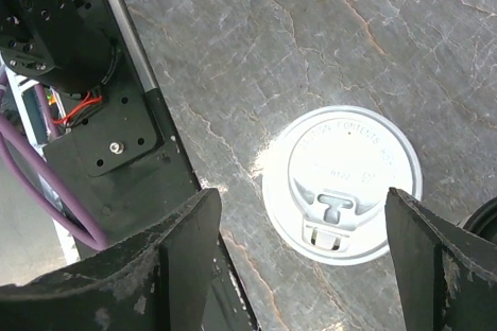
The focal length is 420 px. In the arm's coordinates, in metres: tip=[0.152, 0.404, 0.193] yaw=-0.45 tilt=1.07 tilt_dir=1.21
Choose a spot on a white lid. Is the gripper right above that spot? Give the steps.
White lid: pixel (339, 156)
Going straight down, the gripper lands at: (325, 206)
Error right in the image ~ 0.008 m
Error up in the image ~ 0.026 m
Image right, in the arm's axes = (cos(yaw), sin(yaw)) = (cos(-0.45), sin(-0.45)) = (0.900, -0.435)
Image up, in the arm's axes = (-sin(yaw), cos(yaw)) = (0.435, 0.900)
Move = error right * image right + error up * image up = 0.008 * (0.900, -0.435) + 0.026 * (0.435, 0.900) = (0.019, 0.020) m
Target = tip + move = (0.152, 0.404) + (0.019, 0.020) = (0.171, 0.424) m
Distance to move = sqrt(0.019**2 + 0.020**2) = 0.028 m
Lined up (within 0.02 m)? 0.028 >= 0.02, so no
